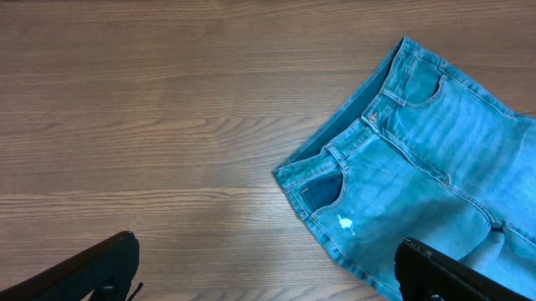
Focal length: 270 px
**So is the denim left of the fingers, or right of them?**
Right.

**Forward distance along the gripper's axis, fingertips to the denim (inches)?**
12.8 inches.

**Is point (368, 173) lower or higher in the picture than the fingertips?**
Higher.

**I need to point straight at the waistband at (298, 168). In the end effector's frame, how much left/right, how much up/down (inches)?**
Right by 2.0 inches and down by 6.1 inches.

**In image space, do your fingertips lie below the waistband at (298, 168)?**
Yes.

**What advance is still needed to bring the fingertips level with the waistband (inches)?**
12.9 inches.

